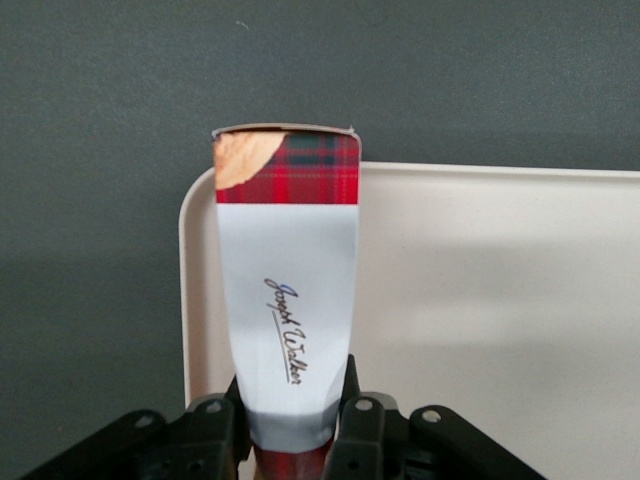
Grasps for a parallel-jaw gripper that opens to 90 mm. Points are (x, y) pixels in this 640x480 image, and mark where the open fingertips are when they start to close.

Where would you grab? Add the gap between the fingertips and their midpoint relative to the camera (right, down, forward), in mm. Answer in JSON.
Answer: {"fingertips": [[164, 286], [222, 290]], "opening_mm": 30, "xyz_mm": [-68, 23, 205]}

